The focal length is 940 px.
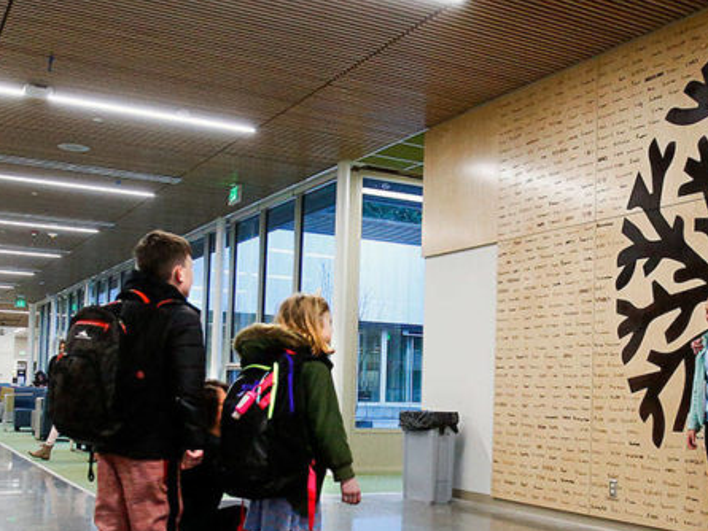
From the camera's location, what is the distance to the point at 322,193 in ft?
38.0

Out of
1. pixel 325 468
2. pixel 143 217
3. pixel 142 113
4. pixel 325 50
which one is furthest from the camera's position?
pixel 143 217

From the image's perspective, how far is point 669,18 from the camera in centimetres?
607

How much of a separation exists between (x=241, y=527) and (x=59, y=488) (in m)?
4.76

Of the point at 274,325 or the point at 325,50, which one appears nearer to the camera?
the point at 274,325

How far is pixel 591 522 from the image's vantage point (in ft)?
20.9

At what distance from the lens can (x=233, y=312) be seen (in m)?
14.3

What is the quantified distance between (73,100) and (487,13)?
13.2ft

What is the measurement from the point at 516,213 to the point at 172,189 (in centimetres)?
579

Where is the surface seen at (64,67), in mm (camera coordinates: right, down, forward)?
(-2238, -1539, 7566)

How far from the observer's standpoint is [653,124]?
618 centimetres

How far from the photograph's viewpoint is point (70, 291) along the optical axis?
2532cm

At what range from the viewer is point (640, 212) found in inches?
243

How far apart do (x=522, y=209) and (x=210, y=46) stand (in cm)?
267

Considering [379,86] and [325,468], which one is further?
[379,86]

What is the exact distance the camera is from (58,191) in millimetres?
12303

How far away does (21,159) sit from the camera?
10.7 meters

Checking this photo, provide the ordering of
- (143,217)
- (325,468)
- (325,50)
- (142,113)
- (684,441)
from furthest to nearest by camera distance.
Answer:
1. (143,217)
2. (142,113)
3. (325,50)
4. (684,441)
5. (325,468)

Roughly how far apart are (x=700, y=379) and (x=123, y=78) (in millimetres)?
5090

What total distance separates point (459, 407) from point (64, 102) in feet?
14.3

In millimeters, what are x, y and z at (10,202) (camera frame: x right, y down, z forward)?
(-4698, -855, 13364)

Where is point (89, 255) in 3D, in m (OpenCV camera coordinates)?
(-4.98, -0.18, 18.31)

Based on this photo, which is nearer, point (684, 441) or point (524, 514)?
point (684, 441)
